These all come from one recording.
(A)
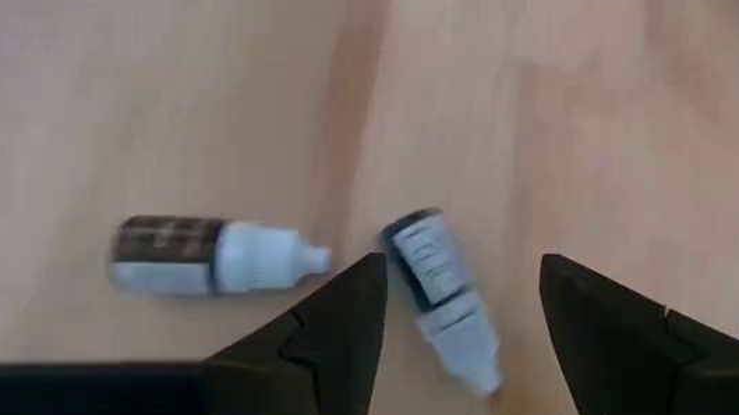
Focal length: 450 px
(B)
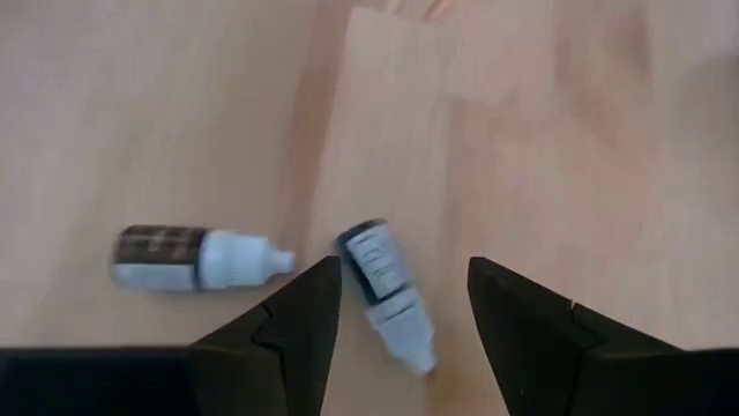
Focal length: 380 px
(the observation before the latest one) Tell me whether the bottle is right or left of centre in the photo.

left

